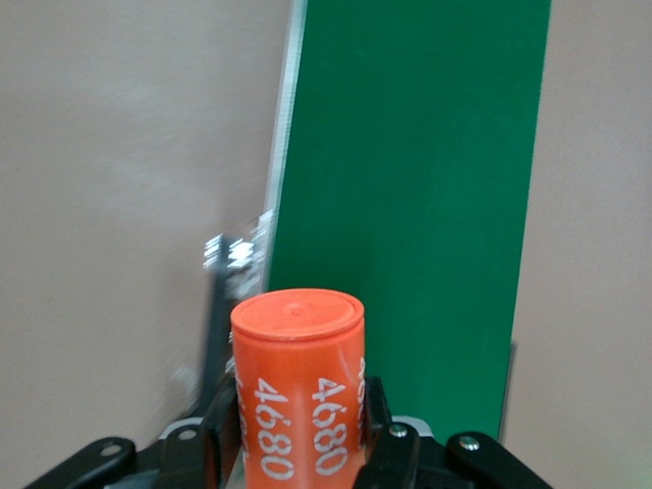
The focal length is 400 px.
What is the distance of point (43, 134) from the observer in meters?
0.225

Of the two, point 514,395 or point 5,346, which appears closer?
point 5,346

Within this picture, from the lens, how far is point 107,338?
0.236m

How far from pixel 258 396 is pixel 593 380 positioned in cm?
33.9

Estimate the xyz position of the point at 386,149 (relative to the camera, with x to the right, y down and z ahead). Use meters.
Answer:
(0.030, -0.053, 0.208)

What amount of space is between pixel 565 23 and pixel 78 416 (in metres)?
0.461

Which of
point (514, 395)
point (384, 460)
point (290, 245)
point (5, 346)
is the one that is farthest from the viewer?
point (514, 395)

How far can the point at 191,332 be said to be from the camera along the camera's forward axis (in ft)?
0.817

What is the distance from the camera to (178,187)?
0.246 meters

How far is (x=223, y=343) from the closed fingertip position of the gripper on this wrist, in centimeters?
6.0

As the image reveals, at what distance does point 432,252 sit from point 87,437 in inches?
9.08

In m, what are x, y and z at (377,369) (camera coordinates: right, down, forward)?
(0.026, 0.065, 0.212)

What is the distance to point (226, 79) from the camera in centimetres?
25.3

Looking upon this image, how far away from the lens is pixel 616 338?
0.348 m

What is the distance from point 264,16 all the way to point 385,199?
15.4cm

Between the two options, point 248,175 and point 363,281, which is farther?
point 248,175

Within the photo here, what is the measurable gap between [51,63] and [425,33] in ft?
0.699

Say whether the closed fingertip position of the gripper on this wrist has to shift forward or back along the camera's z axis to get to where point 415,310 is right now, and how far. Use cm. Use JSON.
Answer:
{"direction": "forward", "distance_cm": 5.1}

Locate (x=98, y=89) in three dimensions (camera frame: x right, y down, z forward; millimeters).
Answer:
(-137, -95, 232)

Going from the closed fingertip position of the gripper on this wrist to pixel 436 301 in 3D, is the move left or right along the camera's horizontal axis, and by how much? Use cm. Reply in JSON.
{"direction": "right", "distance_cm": 7.0}

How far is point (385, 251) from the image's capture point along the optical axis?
210mm

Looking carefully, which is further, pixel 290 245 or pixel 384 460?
pixel 290 245

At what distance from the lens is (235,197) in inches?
10.05

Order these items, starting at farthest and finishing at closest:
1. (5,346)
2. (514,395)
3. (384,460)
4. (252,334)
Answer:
1. (514,395)
2. (5,346)
3. (252,334)
4. (384,460)

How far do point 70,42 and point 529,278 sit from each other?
35.8 centimetres

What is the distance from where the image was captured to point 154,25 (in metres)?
0.240

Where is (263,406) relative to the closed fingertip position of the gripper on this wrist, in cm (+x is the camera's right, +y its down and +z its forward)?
(-1.1, -1.1, -3.7)
